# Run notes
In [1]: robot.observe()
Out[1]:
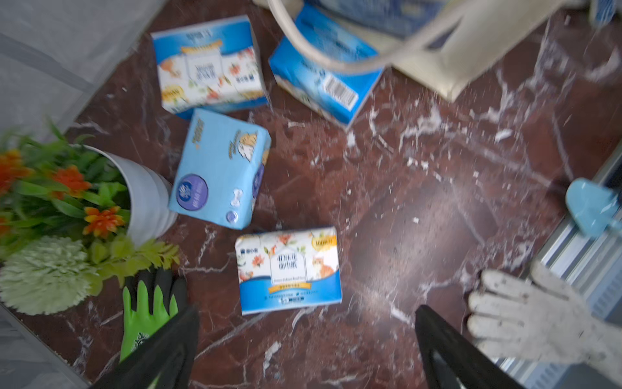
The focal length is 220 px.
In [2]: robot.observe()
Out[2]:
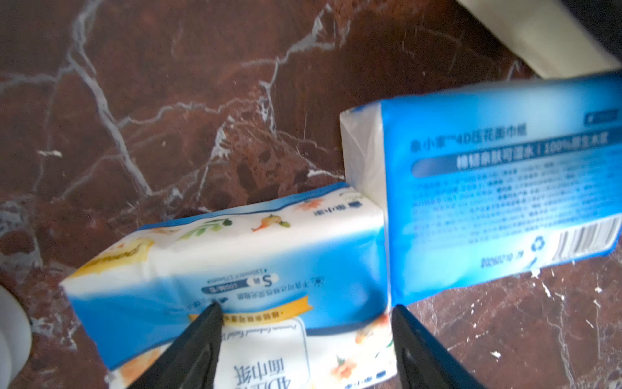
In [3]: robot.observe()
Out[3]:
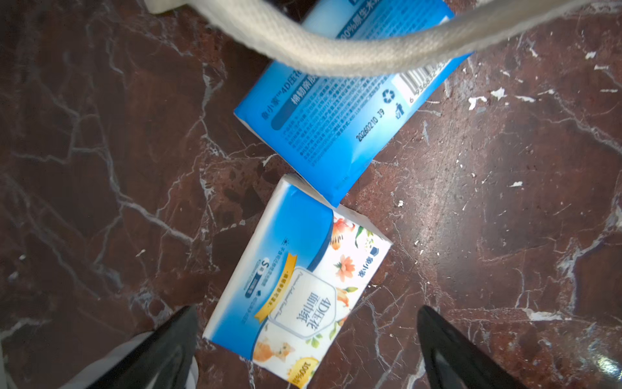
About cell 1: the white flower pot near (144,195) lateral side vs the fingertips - left
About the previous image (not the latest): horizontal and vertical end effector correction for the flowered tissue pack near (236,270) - 0.031 m to the left, 0.020 m up
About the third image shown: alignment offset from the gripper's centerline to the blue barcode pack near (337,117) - 0.017 m to the right, 0.066 m up
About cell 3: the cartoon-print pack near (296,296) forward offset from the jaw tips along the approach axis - 0.046 m
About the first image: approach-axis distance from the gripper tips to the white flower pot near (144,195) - 0.163 m
